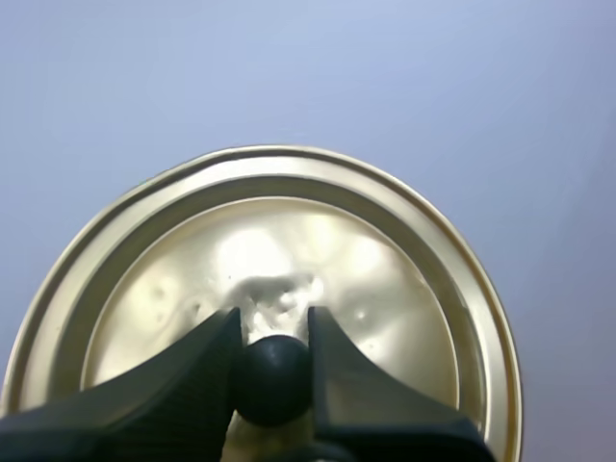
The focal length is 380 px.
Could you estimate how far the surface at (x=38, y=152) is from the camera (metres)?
0.32 metres
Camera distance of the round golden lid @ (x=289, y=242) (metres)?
0.15 metres
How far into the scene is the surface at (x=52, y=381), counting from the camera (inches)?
5 inches
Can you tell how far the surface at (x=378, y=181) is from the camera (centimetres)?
15 centimetres
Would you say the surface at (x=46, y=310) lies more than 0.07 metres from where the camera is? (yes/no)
Yes
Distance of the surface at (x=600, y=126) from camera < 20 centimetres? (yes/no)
No
